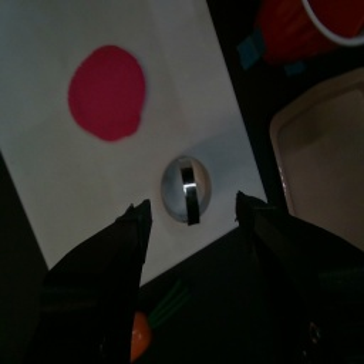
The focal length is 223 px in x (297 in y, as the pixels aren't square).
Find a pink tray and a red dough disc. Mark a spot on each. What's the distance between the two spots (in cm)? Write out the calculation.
Pink tray: at (320, 144), depth ≈ 28.4 cm
Red dough disc: at (107, 93), depth ≈ 25.4 cm
Gap across the image ≈ 26.7 cm
Depth gap = 28.4 − 25.4 = 3.0 cm
Distance = √(gap across the image² + depth gap²) = √(26.7² + 3.0²) = 26.9 cm
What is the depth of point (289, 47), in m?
0.222
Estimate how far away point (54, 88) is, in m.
0.251
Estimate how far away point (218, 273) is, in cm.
28.4
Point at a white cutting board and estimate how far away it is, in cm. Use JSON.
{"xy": [178, 59], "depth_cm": 26.5}
